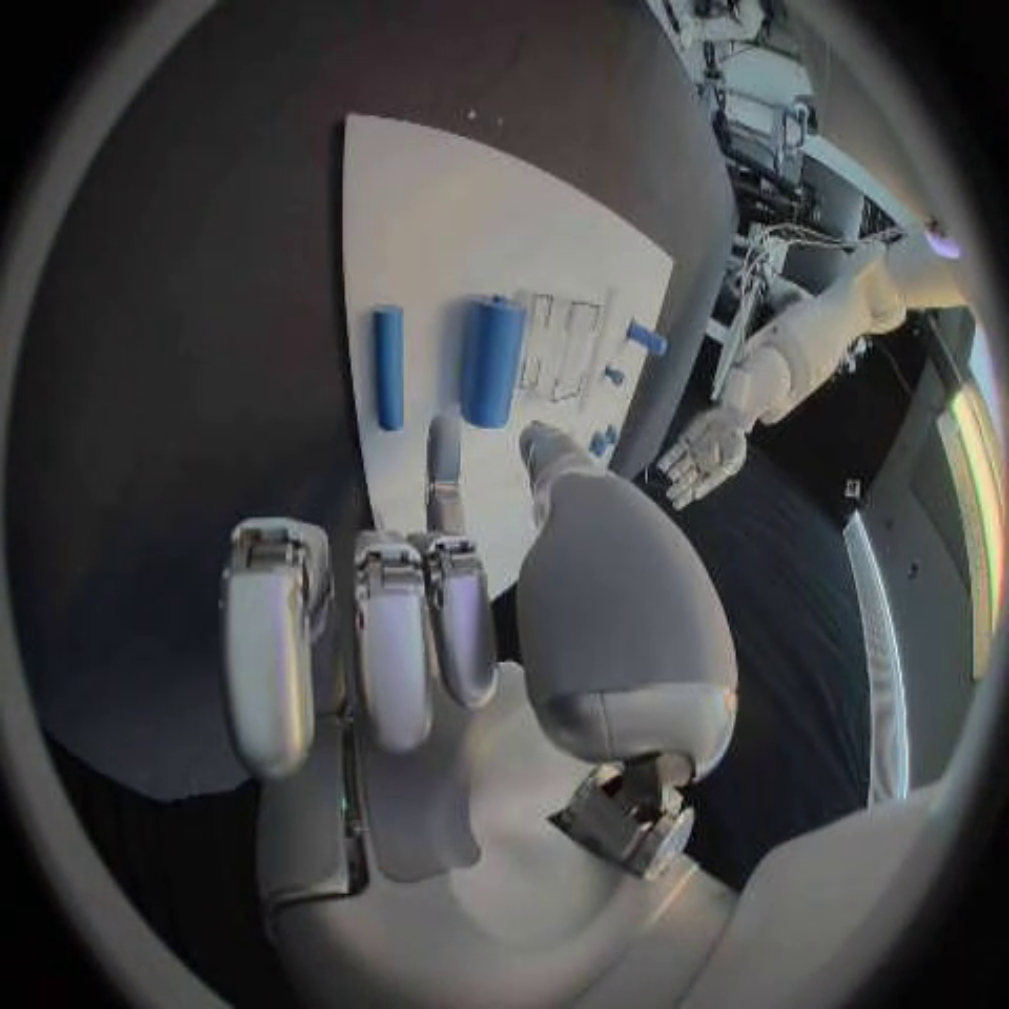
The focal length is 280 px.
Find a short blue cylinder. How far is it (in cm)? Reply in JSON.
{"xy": [492, 356], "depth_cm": 14.6}
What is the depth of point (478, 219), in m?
0.125
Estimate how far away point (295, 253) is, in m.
0.082
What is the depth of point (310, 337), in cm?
10.4
